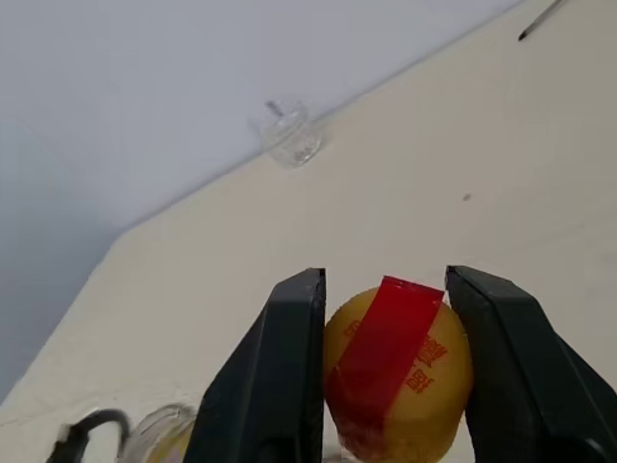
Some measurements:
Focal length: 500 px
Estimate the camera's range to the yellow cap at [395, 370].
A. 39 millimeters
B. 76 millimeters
B.
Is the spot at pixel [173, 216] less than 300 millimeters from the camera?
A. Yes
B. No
B.
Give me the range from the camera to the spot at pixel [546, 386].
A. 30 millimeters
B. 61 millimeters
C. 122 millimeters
B.
